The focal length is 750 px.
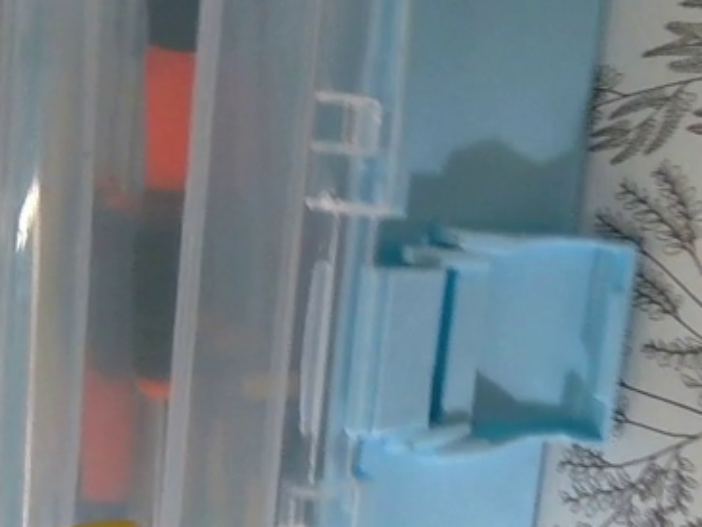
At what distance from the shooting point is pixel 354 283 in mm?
140

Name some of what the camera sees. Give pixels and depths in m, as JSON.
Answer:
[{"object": "blue latch", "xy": [501, 335], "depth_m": 0.158}]

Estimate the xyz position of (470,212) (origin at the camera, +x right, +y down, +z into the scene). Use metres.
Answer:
(0.025, -0.011, 0.158)

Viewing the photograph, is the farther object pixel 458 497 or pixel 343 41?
pixel 458 497

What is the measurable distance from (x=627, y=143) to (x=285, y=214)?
0.087 m

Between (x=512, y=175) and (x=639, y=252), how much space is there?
0.037 m

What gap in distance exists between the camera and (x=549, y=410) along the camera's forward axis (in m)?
0.168

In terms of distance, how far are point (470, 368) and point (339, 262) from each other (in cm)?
3.5

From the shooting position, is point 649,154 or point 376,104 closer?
point 376,104

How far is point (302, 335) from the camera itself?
0.144 meters

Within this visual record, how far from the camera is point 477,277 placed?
0.149m

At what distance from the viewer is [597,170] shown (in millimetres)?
181

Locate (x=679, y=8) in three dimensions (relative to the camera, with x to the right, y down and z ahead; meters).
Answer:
(0.074, -0.058, 0.162)

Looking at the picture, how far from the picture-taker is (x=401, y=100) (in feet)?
0.470

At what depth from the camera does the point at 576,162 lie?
7.06 inches

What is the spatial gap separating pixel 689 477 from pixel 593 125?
86 millimetres

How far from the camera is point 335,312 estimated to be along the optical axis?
142 millimetres
